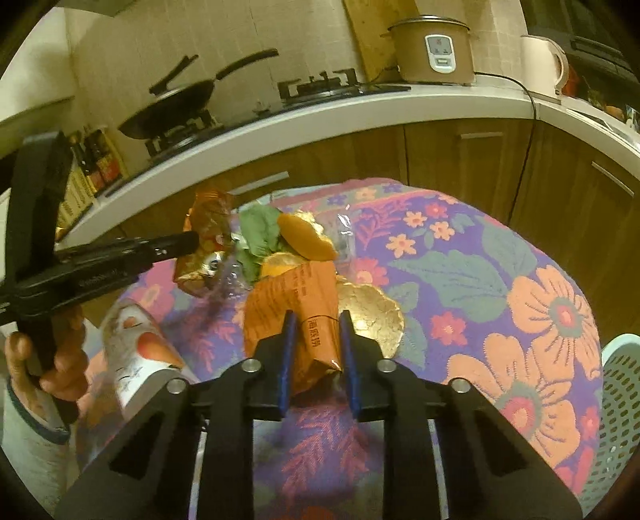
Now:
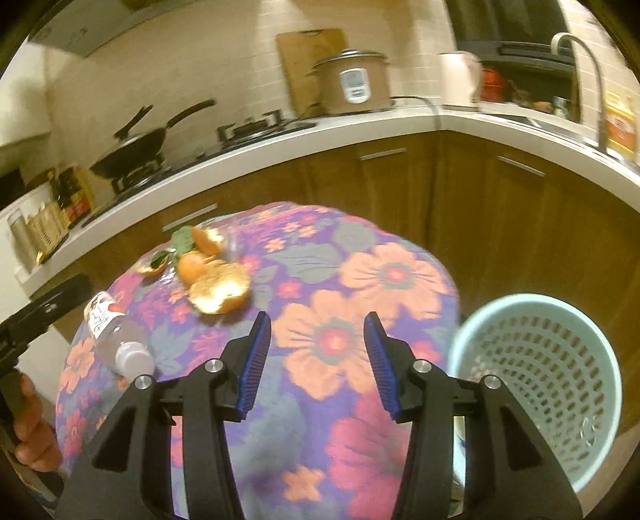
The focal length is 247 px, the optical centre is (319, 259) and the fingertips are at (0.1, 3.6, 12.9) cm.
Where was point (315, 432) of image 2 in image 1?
out of view
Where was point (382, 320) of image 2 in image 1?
[565, 382]
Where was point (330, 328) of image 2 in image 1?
[514, 397]
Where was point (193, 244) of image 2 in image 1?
[279, 237]
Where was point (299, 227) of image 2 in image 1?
[427, 221]
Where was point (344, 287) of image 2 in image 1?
[520, 332]
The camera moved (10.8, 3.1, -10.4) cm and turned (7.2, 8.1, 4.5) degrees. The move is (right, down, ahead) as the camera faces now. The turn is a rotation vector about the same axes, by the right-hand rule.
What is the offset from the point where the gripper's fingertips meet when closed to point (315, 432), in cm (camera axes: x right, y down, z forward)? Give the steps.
Same point in image 1: out of view, so can't triangulate
Depth ≈ 14.0 cm
Right of the camera ≈ -0.3 cm
Down from the camera ≈ 11.9 cm
Offset = (right, down, depth) - fingertips = (-0.3, 11.9, 14.0) - (0.1, 3.6, 12.9) = (-0.4, 8.3, 1.1) cm
Between the fingers? no
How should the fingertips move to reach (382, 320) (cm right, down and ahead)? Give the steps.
Same point in image 1: (565, 382)
Lens distortion: too large to triangulate
Depth ≈ 20.4 cm
Right of the camera ≈ 5.4 cm
Down from the camera ≈ 5.2 cm
Offset = (right, down, depth) - fingertips = (5.4, 5.2, 20.4) - (0.1, 3.6, 12.9) = (5.3, 1.6, 7.5) cm
Between the fingers? no
